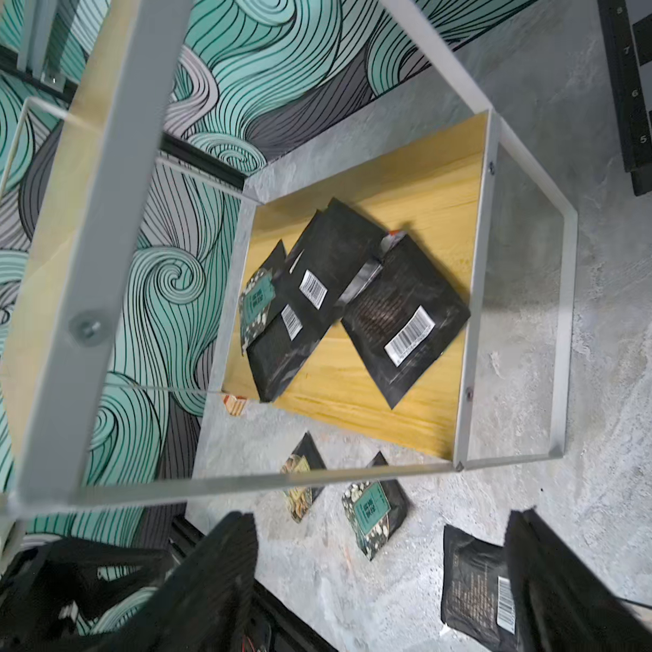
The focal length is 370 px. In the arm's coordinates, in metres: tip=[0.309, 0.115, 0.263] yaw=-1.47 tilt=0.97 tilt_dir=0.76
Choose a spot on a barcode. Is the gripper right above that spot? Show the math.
Barcode: at (408, 338)
Spot straight below the gripper: (601, 459)
Gap right in the image ≈ -0.063 m
Gap up in the image ≈ 0.072 m
Image right, in the arm's axes = (cos(yaw), sin(yaw)) = (cos(-1.47), sin(-1.47)) = (0.101, -0.995)
Image up, in the arm's axes = (-sin(yaw), cos(yaw)) = (0.995, 0.101)
Move = gap right * image right + gap up * image up = -0.063 * (0.101, -0.995) + 0.072 * (0.995, 0.101) = (0.065, 0.070) m
New position = tip + move = (0.309, 0.115) + (0.065, 0.070) = (0.374, 0.185) m
Distance to move = sqrt(0.065^2 + 0.070^2) = 0.096 m
Lined up (within 0.02 m)? 0.096 >= 0.02, so no
